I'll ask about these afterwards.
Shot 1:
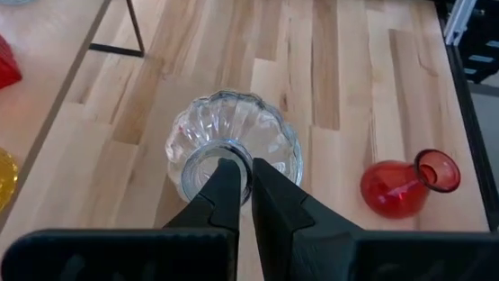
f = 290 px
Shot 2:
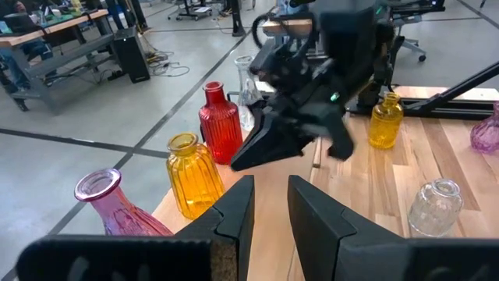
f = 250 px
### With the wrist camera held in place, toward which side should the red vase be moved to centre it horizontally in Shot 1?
left

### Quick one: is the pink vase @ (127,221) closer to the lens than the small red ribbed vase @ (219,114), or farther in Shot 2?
closer

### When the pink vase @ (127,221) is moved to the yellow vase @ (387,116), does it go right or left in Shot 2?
right

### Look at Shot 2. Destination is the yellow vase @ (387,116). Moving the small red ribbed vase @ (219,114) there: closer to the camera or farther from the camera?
farther

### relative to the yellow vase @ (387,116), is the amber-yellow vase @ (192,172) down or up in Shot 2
down

